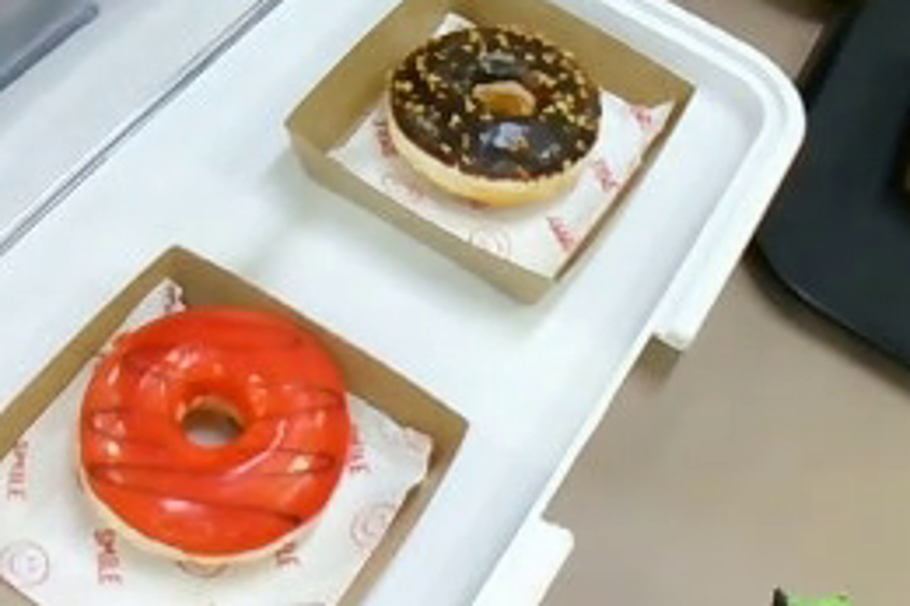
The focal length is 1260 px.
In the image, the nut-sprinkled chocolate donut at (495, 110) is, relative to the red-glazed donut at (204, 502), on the right.
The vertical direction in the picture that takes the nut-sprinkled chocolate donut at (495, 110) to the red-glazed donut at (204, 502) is down.
